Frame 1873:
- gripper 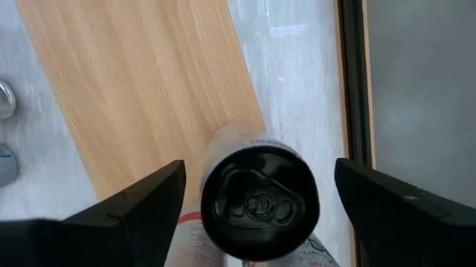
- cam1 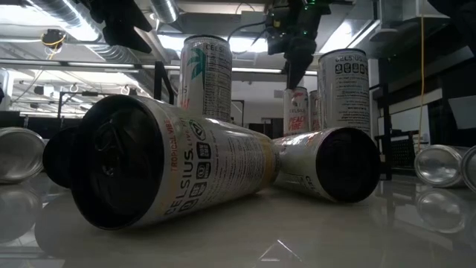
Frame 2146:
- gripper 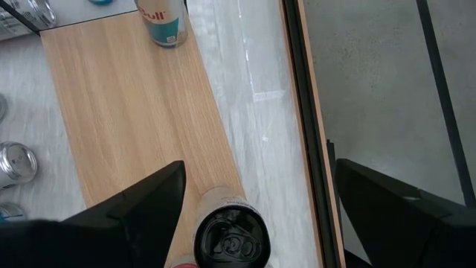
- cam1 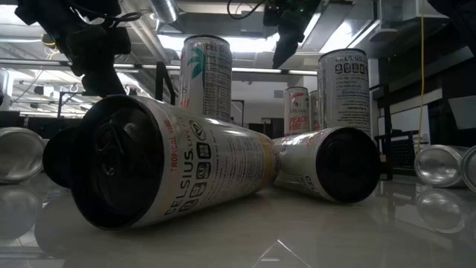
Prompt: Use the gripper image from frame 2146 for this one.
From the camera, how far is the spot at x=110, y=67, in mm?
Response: About 324 millimeters from the camera.

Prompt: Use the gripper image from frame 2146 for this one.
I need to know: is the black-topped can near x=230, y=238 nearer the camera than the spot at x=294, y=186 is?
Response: yes

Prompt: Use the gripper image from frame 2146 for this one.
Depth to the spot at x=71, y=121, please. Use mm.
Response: Roughly 310 millimeters.

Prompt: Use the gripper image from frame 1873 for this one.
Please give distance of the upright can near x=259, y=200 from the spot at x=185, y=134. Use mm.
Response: Best guess: 168 millimeters.

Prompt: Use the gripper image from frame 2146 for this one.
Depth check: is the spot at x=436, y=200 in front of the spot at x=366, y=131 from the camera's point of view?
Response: yes

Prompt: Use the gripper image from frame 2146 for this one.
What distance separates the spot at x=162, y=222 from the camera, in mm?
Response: That's 81 millimeters.

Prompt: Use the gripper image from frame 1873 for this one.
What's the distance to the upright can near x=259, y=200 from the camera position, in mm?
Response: I'd say 103 millimeters.

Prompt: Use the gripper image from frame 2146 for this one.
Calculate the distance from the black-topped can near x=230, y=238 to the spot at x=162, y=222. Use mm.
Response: 94 millimeters

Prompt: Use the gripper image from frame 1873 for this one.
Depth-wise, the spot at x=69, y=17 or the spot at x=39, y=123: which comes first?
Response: The spot at x=69, y=17 is the nearer one.

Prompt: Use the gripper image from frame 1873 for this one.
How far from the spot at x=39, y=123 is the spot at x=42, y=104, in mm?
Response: I'd say 23 millimeters.

